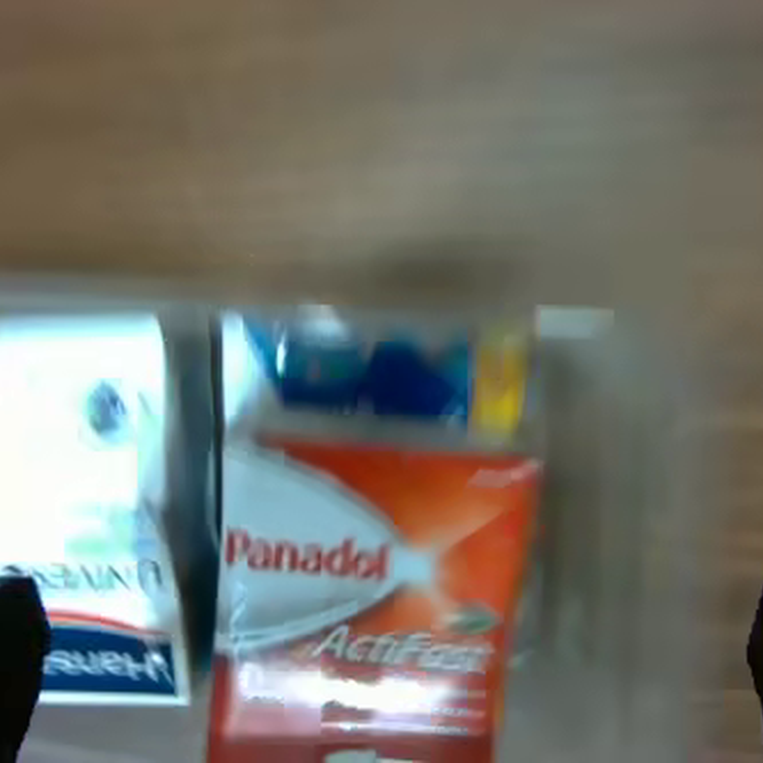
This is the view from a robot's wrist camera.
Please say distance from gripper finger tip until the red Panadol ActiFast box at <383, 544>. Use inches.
The fingertips are 3.0 in from the red Panadol ActiFast box at <383, 544>.
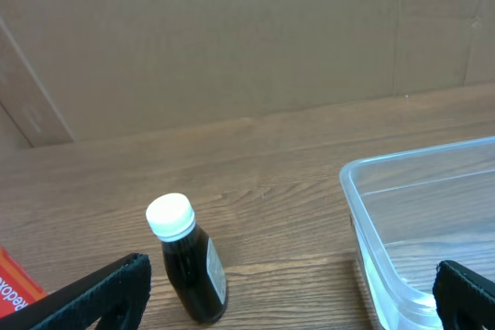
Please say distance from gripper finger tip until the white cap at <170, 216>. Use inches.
The fingertips are 5.2 in from the white cap at <170, 216>.
